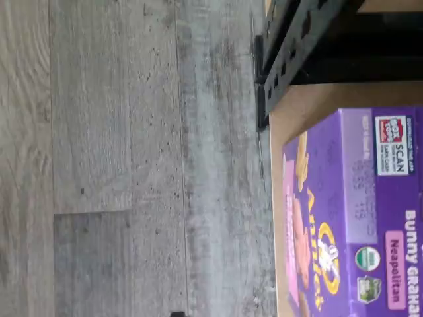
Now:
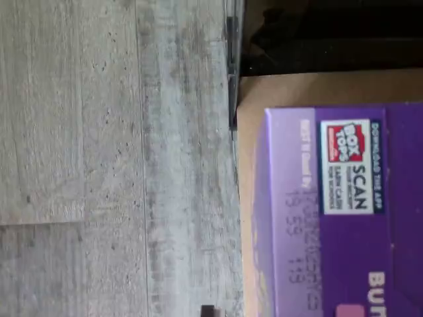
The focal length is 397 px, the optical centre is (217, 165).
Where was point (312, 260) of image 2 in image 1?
[370, 204]
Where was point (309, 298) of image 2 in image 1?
[368, 228]
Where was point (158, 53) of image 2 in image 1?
[195, 65]
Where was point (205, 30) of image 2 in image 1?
[235, 45]
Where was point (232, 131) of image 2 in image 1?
[259, 132]
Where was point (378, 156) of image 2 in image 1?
[411, 138]
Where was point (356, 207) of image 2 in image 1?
[397, 170]
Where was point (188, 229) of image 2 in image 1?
[221, 217]
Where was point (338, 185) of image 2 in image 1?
[386, 157]
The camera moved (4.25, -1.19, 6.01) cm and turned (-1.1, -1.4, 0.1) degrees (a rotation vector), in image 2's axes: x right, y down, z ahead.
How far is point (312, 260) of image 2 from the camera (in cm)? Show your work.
Match in image 1: (370, 204)
Lens distortion: small
With the camera's turn undone = (370, 204) rotated by (1.1, 1.4, -0.1) degrees = (381, 196)
Shift in x = 381 - 312 = 69 px
Pixels from centre = 381 - 217 = 164 px
Depth = (focal length * move right - pixels from centre * move ahead) / shift = (397 * 4.25 - 164 * 6.01) / 69 = (1687.25 - 985.64) / 69 = 701.61 / 69 = 10.2 cm
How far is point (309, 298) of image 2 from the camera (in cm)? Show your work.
Match in image 1: (368, 228)
Lens distortion: small
With the camera's turn undone = (368, 228) rotated by (1.1, 1.4, -0.1) degrees = (379, 221)
Shift in y = 221 - 298 = -77 px
Pixels from centre = 221 - 165 = 56 px
Depth = (focal length * move down - pixels from centre * move ahead) / shift = (397 * (-1.19) - 56 * 6.01) / (-77) = (-472.43 - 336.56) / (-77) = -808.99 / (-77) = 10.5 cm
